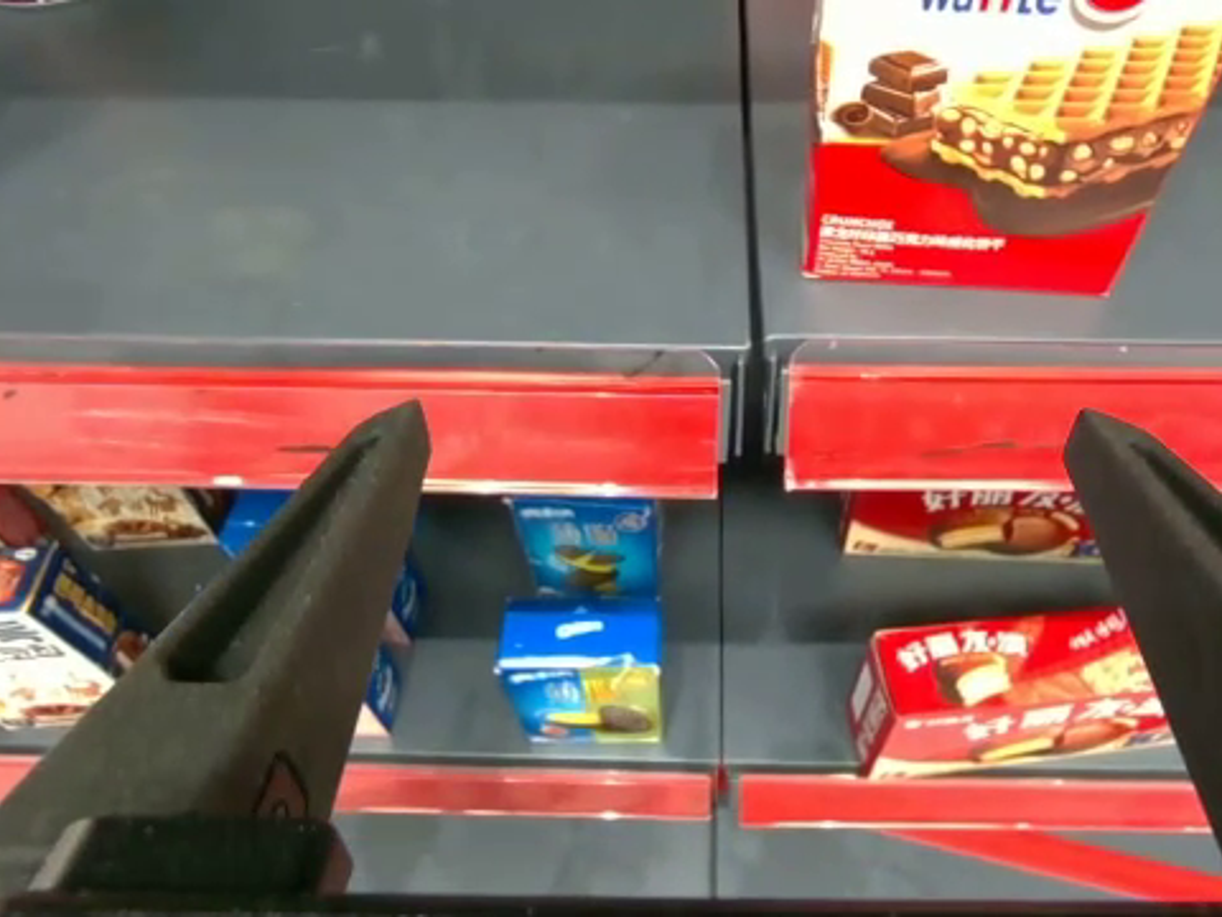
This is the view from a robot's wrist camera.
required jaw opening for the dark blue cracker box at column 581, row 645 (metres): 0.10
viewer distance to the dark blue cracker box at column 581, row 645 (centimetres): 50
